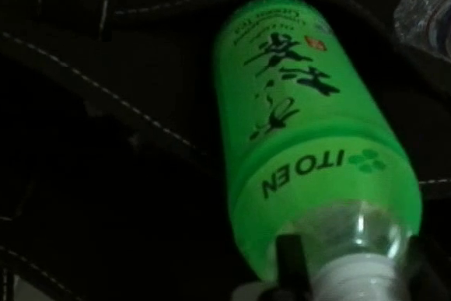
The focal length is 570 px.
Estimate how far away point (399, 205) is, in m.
0.174
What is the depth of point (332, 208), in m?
0.169
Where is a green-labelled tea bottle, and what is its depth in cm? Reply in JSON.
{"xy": [323, 181], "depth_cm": 17.4}
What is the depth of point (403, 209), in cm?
17.5
